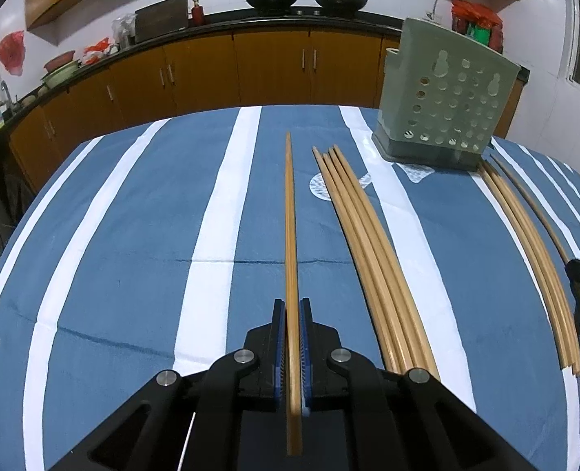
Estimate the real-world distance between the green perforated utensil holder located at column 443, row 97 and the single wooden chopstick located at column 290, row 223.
18.5 cm.
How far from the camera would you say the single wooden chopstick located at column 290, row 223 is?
16.6 cm.
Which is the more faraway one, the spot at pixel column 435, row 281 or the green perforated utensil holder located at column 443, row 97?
The green perforated utensil holder located at column 443, row 97.
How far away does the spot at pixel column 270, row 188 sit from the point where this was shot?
20.1 cm.
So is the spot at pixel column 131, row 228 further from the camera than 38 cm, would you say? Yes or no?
No.
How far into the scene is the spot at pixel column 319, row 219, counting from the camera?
17.8 cm.
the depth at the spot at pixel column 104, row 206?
19.2 cm.
